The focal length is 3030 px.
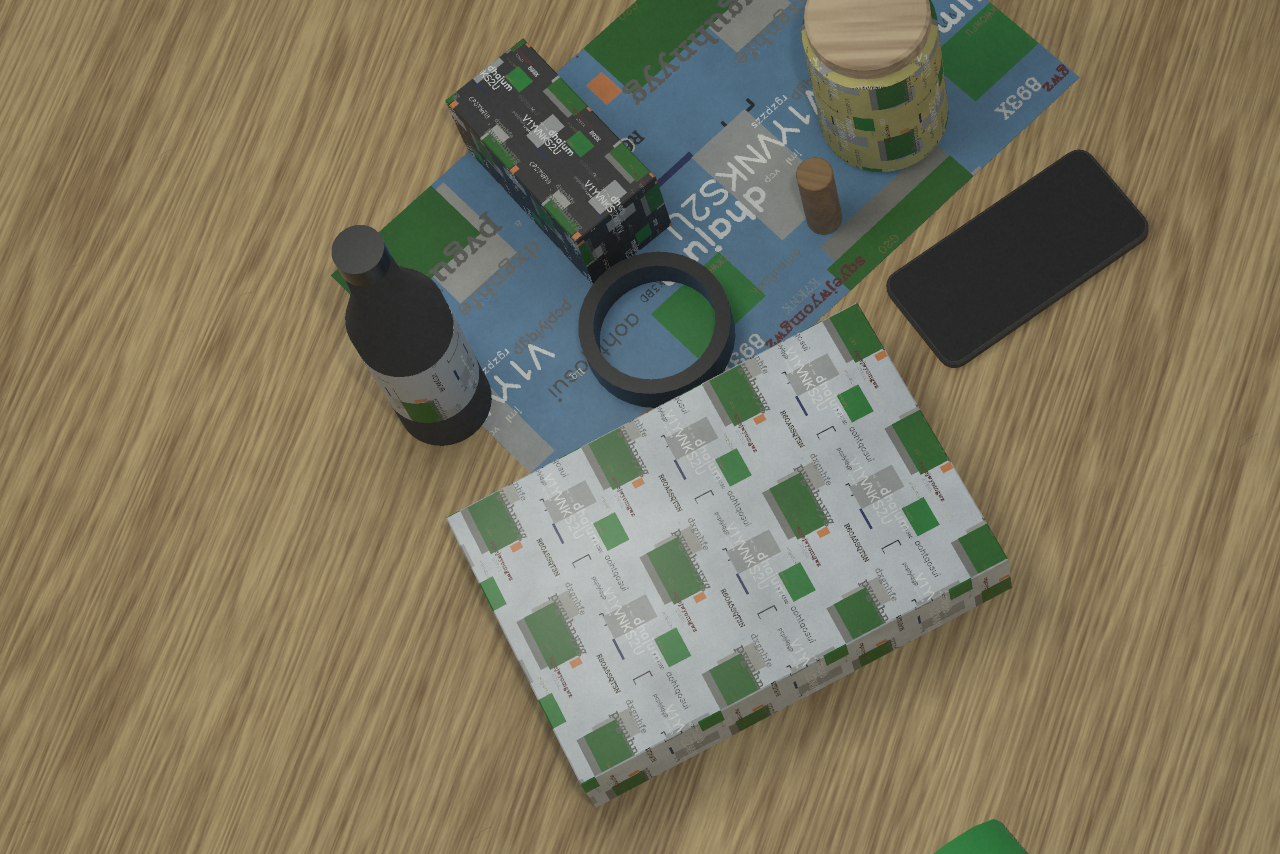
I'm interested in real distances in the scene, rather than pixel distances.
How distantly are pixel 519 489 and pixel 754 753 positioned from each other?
210mm

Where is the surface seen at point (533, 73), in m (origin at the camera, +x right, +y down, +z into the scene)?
(-0.066, -0.220, 1.889)

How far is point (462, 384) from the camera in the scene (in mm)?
1826

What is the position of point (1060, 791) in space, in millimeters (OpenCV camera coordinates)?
(243, 210, 1749)

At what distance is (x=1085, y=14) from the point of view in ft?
6.318

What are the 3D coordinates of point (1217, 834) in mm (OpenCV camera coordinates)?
(329, 232, 1727)

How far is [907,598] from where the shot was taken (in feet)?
5.734

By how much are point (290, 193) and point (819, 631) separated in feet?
1.570

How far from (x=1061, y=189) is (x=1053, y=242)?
0.036 metres

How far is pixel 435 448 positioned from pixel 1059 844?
17.97 inches

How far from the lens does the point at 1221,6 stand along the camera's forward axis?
1.913m

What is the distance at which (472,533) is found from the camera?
1.803 metres

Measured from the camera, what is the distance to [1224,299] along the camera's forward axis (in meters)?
1.842

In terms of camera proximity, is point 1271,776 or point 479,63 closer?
point 1271,776

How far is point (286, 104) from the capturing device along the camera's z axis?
1990 mm

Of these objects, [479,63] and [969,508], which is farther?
[479,63]

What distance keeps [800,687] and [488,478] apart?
245 millimetres

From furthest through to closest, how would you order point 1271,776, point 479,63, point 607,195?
point 479,63 → point 607,195 → point 1271,776

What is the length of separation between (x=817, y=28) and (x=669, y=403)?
239mm

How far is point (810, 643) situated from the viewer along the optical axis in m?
1.747

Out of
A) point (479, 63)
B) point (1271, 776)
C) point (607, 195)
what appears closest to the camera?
point (1271, 776)

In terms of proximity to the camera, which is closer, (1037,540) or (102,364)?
(1037,540)

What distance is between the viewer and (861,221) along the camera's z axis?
6.223ft
